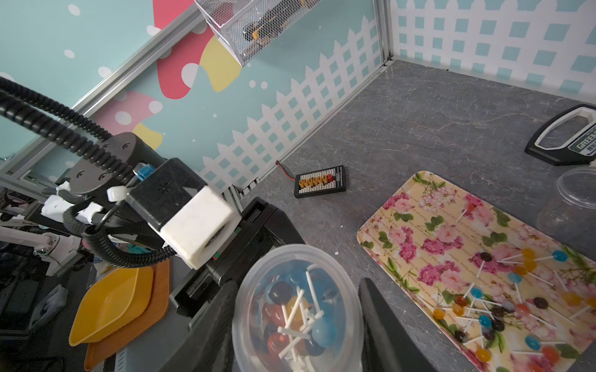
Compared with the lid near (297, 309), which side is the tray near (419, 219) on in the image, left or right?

right

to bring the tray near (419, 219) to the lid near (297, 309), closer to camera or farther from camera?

closer

